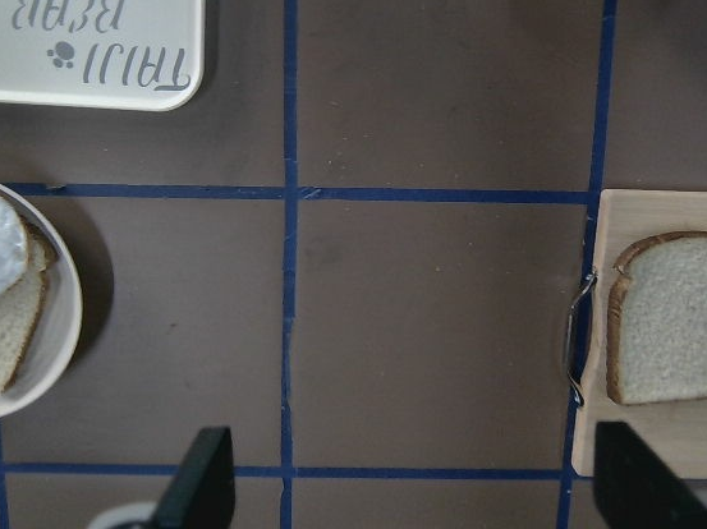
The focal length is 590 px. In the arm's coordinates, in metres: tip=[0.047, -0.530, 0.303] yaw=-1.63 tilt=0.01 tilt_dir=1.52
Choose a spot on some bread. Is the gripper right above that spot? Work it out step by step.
Bread: pixel (679, 293)
Spot straight below the gripper: (387, 252)
Gap right in the picture ≈ 0.220 m
Gap up in the picture ≈ -0.033 m
Picture right, in the arm's axes = (cos(yaw), sin(yaw)) = (cos(-1.63), sin(-1.63)) = (-0.059, -0.998)
Picture up, in the arm's axes = (-sin(yaw), cos(yaw)) = (0.998, -0.059)
Move = gap right × picture right + gap up × picture up = 0.220 × (-0.059, -0.998) + (-0.033) × (0.998, -0.059) = (-0.046, -0.218) m
New position = tip + move = (0.047, -0.530) + (-0.046, -0.218) = (0.001, -0.748) m
Length of the move = √((-0.046)² + (-0.218)²) = 0.223 m
Lined up (within 0.02 m)? 0.223 ≥ 0.02, so no
